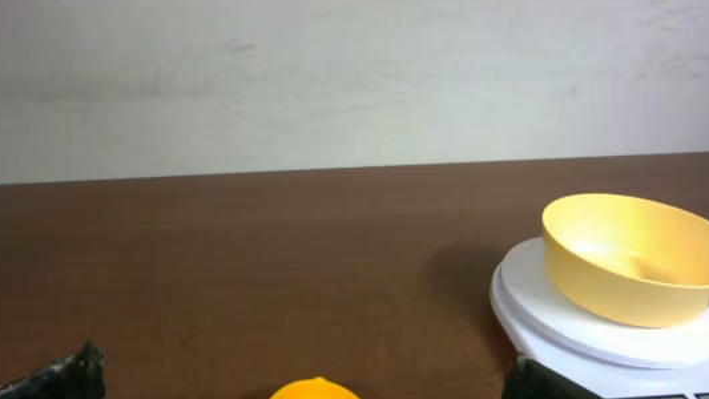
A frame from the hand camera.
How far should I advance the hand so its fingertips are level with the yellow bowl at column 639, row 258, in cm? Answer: 22.4 centimetres more.
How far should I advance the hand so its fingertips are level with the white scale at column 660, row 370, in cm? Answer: 13.3 centimetres more.
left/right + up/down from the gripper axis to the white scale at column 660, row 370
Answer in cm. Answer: To center the white scale at column 660, row 370 on the tool axis, the gripper moves 22.3 centimetres right and 13.0 centimetres down.
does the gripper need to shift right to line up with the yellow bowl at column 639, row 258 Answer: yes
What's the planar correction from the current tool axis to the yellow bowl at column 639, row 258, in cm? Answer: Move the gripper 26.2 centimetres right and 10.1 centimetres down.
